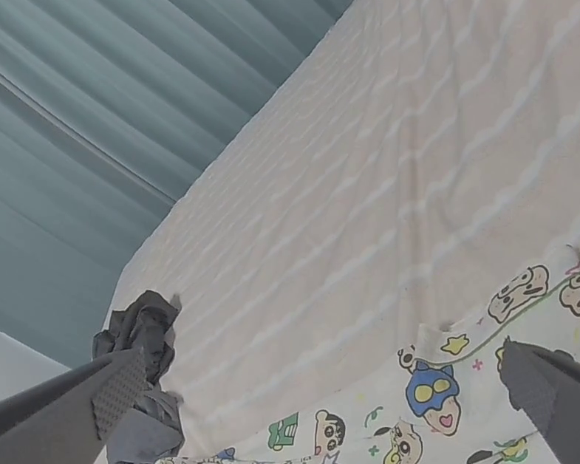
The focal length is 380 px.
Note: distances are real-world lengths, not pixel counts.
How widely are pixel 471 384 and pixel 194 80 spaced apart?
65.14 inches

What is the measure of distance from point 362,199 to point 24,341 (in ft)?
9.079

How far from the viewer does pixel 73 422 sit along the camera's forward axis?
0.069m

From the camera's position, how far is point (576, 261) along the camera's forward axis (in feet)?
0.707

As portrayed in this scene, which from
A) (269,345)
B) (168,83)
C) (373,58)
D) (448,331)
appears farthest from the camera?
(168,83)

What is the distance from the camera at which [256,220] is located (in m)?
0.788

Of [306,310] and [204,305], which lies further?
[204,305]

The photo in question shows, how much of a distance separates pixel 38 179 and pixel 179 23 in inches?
42.17

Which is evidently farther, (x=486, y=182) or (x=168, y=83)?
(x=168, y=83)

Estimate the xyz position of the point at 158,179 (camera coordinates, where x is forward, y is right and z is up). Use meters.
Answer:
(1.836, -0.651, 0.247)

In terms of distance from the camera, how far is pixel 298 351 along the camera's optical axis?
455 mm

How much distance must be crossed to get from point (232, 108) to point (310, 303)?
55.09 inches

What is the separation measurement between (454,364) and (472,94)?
311 millimetres

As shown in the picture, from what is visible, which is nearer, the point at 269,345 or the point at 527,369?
the point at 527,369

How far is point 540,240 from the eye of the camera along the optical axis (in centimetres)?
27.3

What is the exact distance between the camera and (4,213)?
1834mm

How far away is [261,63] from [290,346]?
1424 mm

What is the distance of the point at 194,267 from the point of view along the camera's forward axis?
95.7 centimetres

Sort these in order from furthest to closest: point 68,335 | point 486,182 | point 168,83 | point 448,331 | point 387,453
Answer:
point 68,335 → point 168,83 → point 486,182 → point 448,331 → point 387,453

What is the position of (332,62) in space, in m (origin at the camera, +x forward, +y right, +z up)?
(0.963, 0.114, 0.454)

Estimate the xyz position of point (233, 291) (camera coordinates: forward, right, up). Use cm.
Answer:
(69.4, -10.2, -10.8)

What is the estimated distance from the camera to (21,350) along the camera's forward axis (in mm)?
2342

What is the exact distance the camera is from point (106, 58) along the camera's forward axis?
148.2cm
